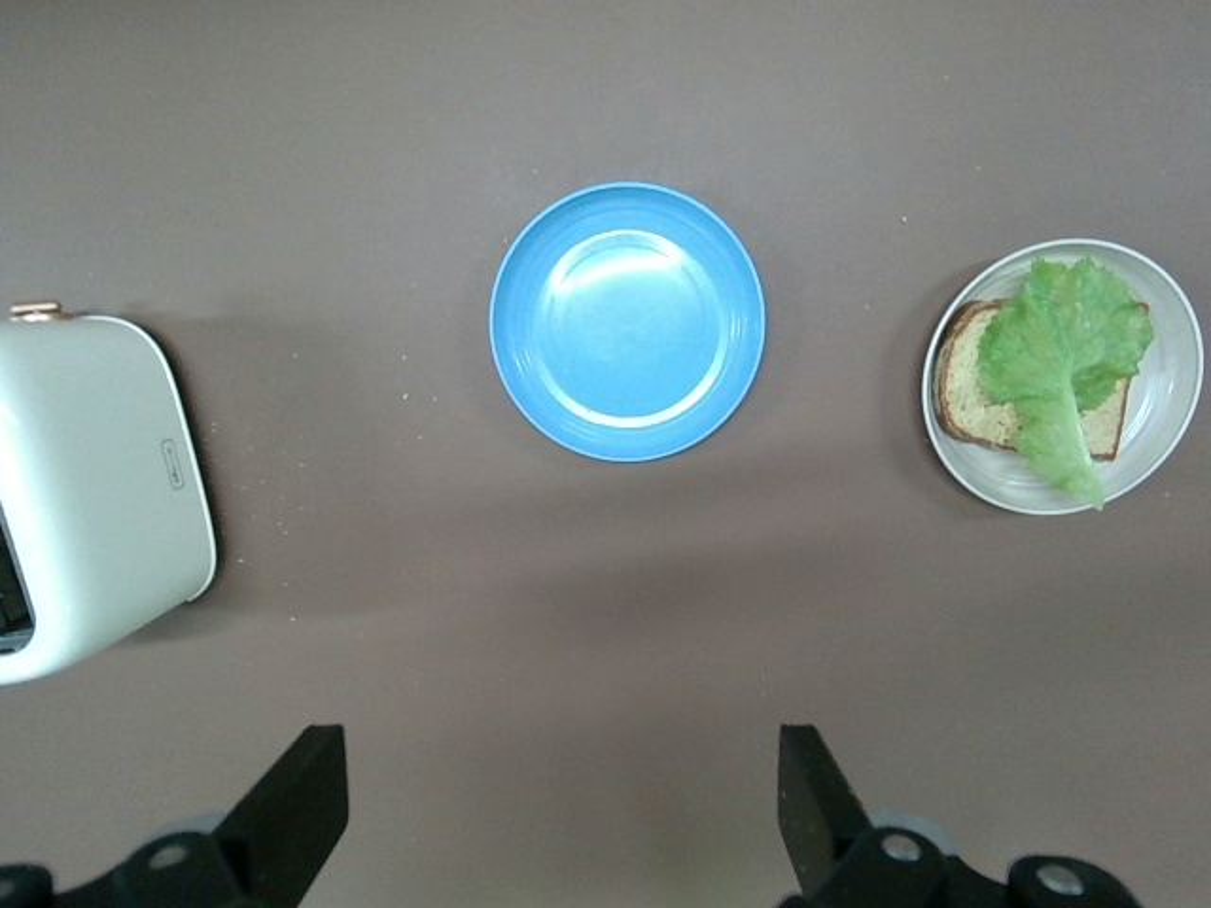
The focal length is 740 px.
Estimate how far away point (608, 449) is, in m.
0.557
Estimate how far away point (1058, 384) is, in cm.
50.0
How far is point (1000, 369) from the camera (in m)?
0.515
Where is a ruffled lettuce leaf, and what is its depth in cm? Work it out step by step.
Position in the image: (1056, 349)
Opposite edges: (1029, 464), (1089, 259)
Apparent size = √((1089 − 1029)² + (464 − 259)²) = 214 px
True size ≈ 14.8 cm
Distance from the camera = focal length × true size / apparent size = 740 × 14.8 / 214 = 51.2 cm
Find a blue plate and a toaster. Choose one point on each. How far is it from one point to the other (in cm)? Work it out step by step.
Blue plate: at (629, 307), depth ≈ 54.5 cm
Toaster: at (103, 496), depth ≈ 47.3 cm
Gap across the image ≈ 37.0 cm
Depth gap = 54.5 − 47.3 = 7.2 cm
Straight-line distance = √(gap across the image² + depth gap²) = √(37.0² + 7.2²) = 37.7 cm
